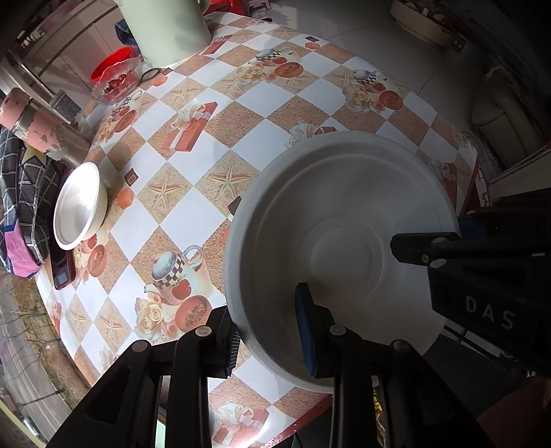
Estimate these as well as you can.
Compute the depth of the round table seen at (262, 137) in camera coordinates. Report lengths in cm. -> around 26.3 cm
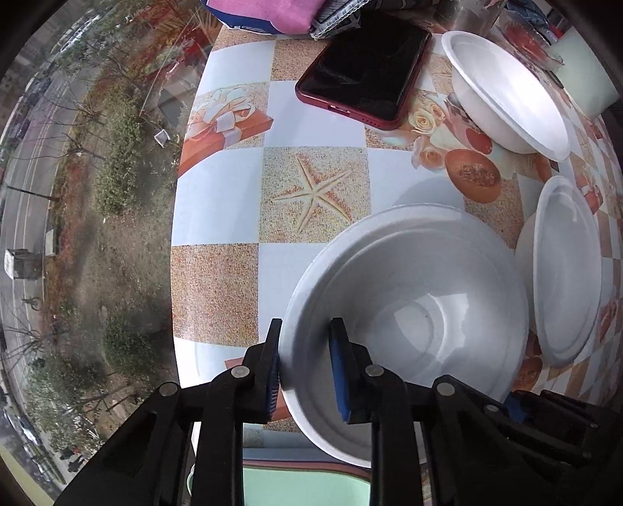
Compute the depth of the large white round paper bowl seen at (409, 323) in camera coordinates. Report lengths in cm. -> around 11.9 cm
